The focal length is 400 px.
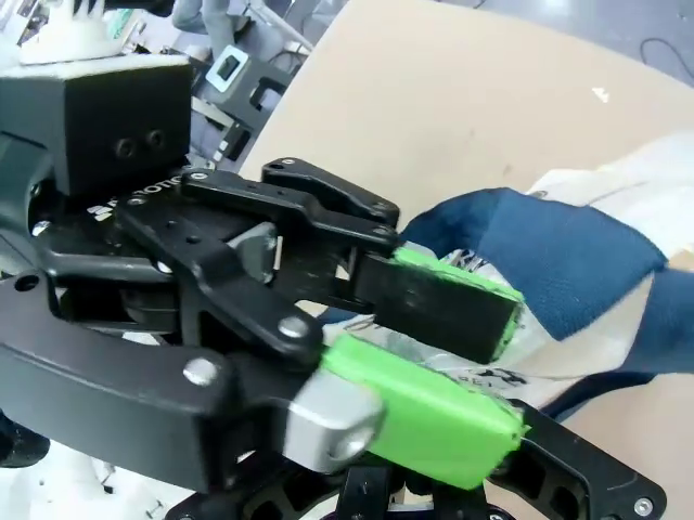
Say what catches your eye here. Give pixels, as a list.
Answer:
- strap [542, 249]

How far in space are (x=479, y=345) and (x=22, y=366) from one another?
0.13 metres

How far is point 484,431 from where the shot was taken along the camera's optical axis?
0.07 m

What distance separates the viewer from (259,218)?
12.5 cm

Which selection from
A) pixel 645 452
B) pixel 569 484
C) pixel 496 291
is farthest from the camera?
pixel 645 452

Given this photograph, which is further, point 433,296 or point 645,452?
point 645,452

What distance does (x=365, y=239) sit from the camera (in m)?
0.13

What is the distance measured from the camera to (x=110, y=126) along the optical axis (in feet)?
0.32

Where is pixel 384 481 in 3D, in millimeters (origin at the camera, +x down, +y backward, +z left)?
(47, -79, -10)

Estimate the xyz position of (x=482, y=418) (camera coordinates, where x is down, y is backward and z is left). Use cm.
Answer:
(3.0, -7.5, -2.9)

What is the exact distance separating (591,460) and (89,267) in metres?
0.13

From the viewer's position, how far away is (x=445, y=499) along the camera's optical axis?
0.252 ft

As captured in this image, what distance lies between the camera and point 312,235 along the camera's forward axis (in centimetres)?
12.9

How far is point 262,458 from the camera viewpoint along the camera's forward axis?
90 mm

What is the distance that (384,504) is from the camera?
0.243 ft

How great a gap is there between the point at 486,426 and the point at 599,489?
0.03 meters

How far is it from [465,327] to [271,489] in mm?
78

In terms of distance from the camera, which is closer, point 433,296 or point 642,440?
point 433,296
